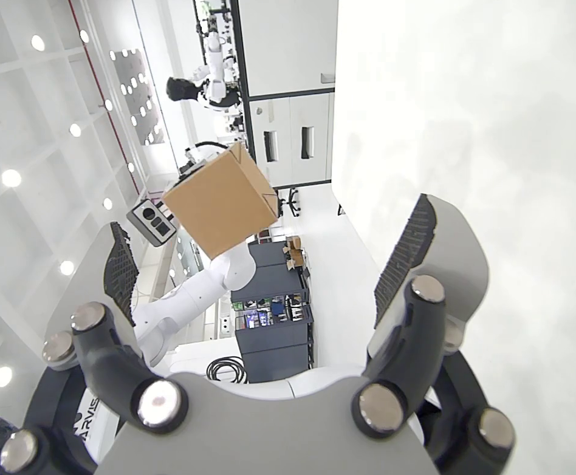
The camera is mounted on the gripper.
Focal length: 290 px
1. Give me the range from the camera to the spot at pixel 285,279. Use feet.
14 ft
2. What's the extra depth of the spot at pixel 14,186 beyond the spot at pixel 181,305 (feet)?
9 ft
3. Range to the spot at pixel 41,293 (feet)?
12 ft
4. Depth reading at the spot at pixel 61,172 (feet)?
14 ft
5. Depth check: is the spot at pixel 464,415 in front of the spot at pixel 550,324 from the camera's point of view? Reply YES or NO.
YES
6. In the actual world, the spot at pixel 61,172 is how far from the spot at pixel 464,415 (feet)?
18 ft
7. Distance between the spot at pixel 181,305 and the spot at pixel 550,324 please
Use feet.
2 ft
